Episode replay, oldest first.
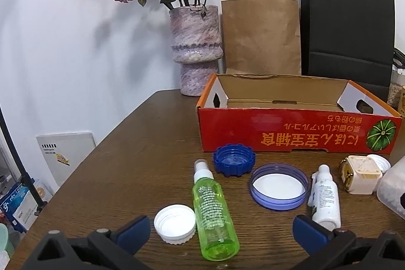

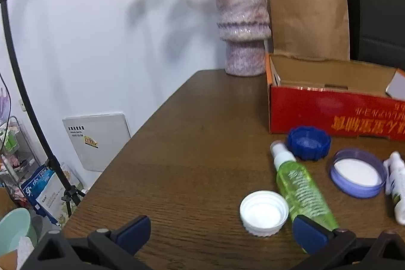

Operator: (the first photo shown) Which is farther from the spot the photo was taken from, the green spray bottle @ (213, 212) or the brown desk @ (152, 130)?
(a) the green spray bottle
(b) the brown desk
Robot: (b)
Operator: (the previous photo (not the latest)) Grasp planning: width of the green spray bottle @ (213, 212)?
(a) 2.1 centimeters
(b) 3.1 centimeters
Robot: (b)
